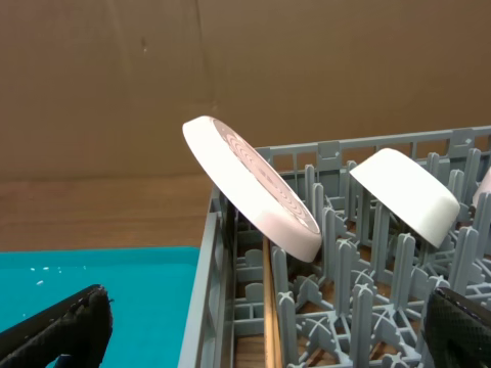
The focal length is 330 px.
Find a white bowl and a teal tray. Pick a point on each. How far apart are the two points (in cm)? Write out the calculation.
White bowl: at (243, 175), depth: about 25.1 cm
Teal tray: at (0, 285), depth: about 38.9 cm
Gap across the image: about 32.4 cm
Depth gap = 38.9 - 25.1 = 13.8 cm
Distance = sqrt(gap across the image^2 + depth gap^2) = sqrt(32.4^2 + 13.8^2) = 35.2 cm
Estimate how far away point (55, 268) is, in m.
0.412
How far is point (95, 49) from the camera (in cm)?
56.3
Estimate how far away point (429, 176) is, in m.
0.313
